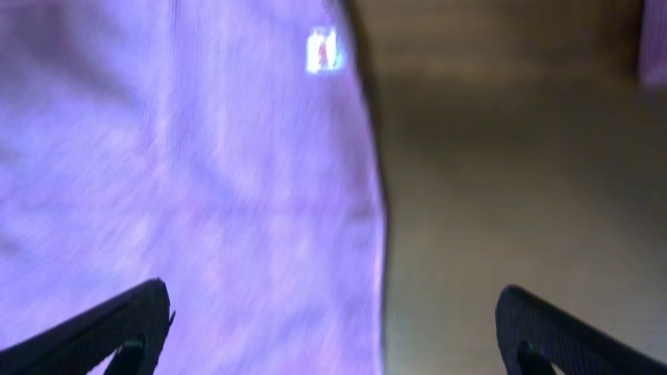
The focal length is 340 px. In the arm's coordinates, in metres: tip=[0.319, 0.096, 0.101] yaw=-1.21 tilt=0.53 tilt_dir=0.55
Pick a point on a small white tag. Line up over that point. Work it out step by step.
Small white tag: pixel (324, 50)
Spot straight below the gripper: (350, 259)
Offset right in the picture ≈ -0.016 m
Offset up in the picture ≈ 0.131 m
Picture right, in the arm's axes = (cos(yaw), sin(yaw)) = (cos(-1.21), sin(-1.21)) = (0.353, -0.936)
Picture up, in the arm's axes = (-sin(yaw), cos(yaw)) = (0.936, 0.353)
Move = offset right × picture right + offset up × picture up = -0.016 × (0.353, -0.936) + 0.131 × (0.936, 0.353) = (0.117, 0.061) m
Target = tip + move = (0.319, 0.096) + (0.117, 0.061) = (0.436, 0.157) m
Distance to move = √(0.117² + 0.061²) = 0.132 m
Lined up to begin with (within 0.02 m)? 0.132 ≥ 0.02, so no
